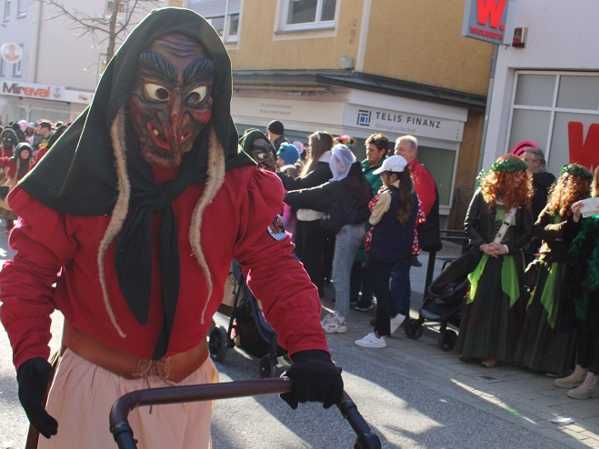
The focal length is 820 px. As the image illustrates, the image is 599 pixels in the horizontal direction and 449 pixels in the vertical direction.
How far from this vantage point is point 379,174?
8.38m

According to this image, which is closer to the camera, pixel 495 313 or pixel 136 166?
pixel 136 166

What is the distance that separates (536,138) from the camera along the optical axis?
13609 mm

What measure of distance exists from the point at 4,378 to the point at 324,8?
1406 centimetres

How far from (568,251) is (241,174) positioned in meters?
5.07

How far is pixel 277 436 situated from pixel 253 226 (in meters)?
3.05

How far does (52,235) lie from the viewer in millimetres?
2334

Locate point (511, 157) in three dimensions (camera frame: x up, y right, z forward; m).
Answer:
(0.62, 1.97, 7.54)

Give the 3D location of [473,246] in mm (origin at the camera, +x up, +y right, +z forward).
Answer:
(-209, 1639, 7672)

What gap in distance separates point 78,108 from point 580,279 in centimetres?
3005

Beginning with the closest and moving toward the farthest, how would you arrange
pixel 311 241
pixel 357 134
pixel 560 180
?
pixel 560 180
pixel 311 241
pixel 357 134

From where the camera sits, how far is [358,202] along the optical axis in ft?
27.4

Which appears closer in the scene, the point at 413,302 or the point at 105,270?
the point at 105,270

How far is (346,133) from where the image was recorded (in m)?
17.1

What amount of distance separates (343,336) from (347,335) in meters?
0.08

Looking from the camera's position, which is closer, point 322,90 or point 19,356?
point 19,356

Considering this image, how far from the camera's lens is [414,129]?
1767cm

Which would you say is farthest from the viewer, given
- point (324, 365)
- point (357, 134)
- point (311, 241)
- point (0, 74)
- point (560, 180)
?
point (0, 74)

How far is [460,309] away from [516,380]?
3.63 feet

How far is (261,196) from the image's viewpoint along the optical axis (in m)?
2.57

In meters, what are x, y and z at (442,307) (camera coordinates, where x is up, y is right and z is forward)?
(-0.84, 1.44, 8.22)

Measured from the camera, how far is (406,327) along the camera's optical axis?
869 centimetres

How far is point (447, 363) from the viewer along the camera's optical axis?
7.68 metres
